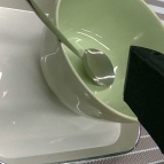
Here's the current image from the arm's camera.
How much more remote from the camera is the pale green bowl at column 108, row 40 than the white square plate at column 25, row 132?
2.3 in
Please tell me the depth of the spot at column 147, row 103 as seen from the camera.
3.8 in
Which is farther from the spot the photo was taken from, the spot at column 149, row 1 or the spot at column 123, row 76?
The spot at column 149, row 1
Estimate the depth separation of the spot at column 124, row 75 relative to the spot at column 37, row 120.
2.0 in
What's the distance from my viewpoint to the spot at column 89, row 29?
9.5 in
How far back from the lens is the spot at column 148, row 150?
10.3 in
